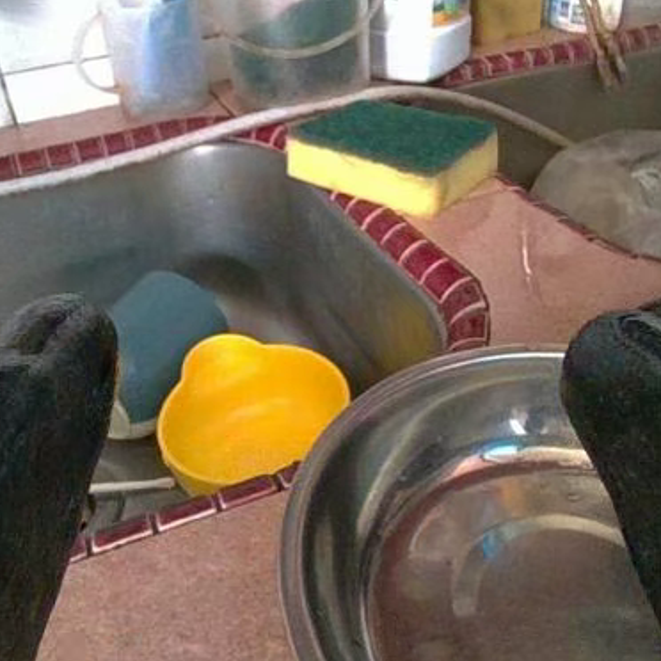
(1) Need depth of the bowl near (251, 406) from the camera.
Solution: 17.6 inches.
(2) Guess the length of the sponge.
Solution: 4.5 inches.
